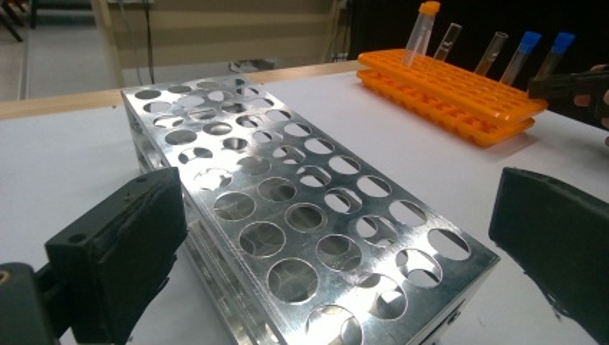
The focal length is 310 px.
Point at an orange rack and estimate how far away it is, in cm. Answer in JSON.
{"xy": [479, 108], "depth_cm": 36.1}
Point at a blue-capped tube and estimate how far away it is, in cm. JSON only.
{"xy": [532, 38], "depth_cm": 34.1}
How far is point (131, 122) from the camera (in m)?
0.236
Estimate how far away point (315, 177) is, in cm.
16.7
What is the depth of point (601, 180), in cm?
34.7
